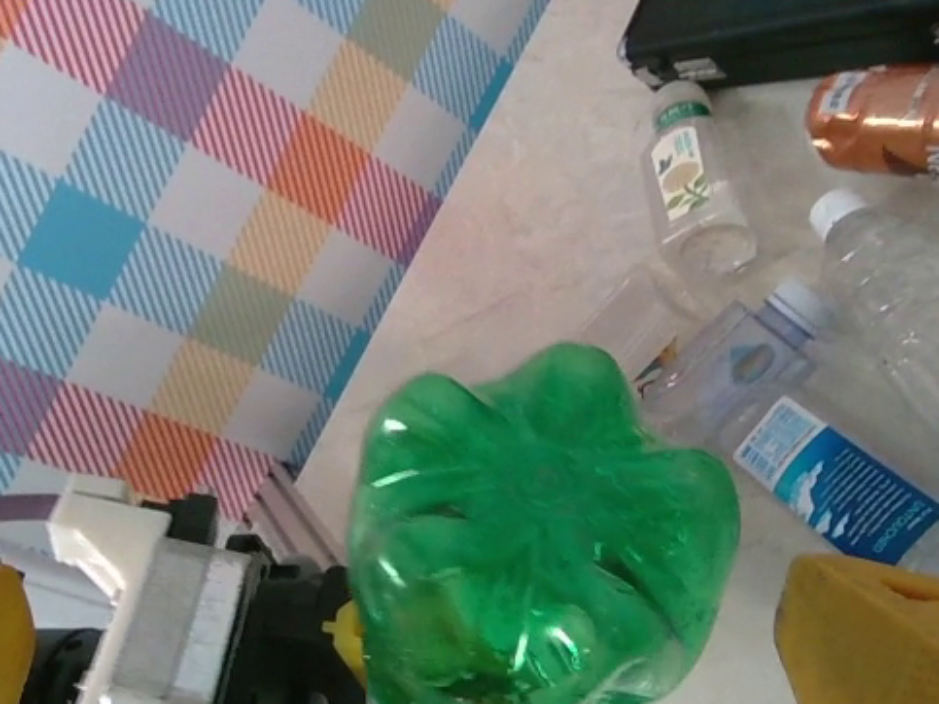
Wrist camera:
Compared with the fingertips, the green bottle sits off to the side by 2.4 centimetres to the right.
To grasp the blue label at 871,516, the jaws have to slide right.
Along the tool axis, the blue label at 871,516 sits beyond the tool tip by 18.0 centimetres.
